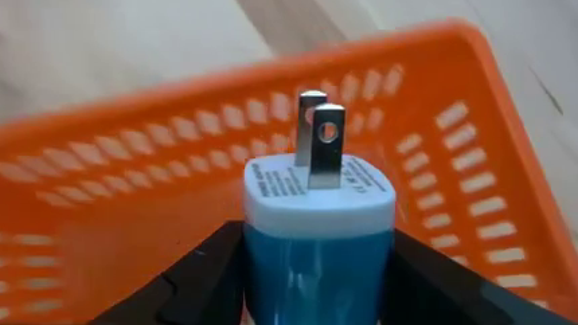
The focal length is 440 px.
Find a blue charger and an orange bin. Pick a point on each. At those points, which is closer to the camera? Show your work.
Blue charger: pixel (317, 192), depth ≈ 8.9 cm
Orange bin: pixel (61, 202), depth ≈ 14.3 cm
Comparison: 8.9 < 14.3
Closer to the camera: blue charger
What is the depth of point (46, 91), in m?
0.171
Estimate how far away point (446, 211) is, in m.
0.138
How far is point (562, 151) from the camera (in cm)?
16.9
